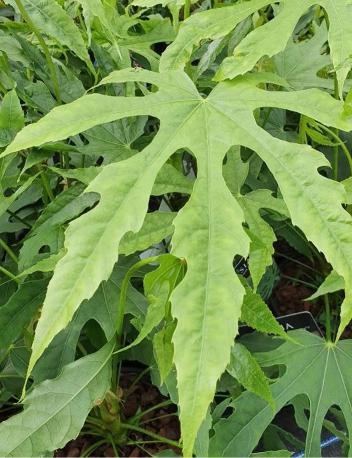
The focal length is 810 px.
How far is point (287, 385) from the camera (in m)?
0.828
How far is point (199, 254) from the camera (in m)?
0.632
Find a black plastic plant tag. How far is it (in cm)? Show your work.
Position in the image: (291, 323)
Edges: (238, 328), (316, 322)
Size in the image = √((316 − 238)² + (328 − 322)²) = 78 px
Actual size ≈ 8.9 cm
Depth = focal length × actual size ÷ size in the image = 810 × 8.9 ÷ 78 = 92.4 cm
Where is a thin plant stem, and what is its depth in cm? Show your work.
Position in the image: (122, 314)
Edges: (112, 390), (137, 262)
Size in the image = √((137 − 112)² + (390 − 262)²) = 130 px
Actual size ≈ 11.8 cm
Depth = focal length × actual size ÷ size in the image = 810 × 11.8 ÷ 130 = 73.5 cm
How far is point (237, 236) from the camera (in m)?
0.642
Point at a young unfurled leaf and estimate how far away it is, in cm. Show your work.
Position in the image: (159, 293)
Edges: (126, 349), (173, 256)
Size in the image = √((173 − 126)² + (349 − 256)²) = 104 px
Actual size ≈ 8.8 cm
Depth = focal length × actual size ÷ size in the image = 810 × 8.8 ÷ 104 = 68.5 cm
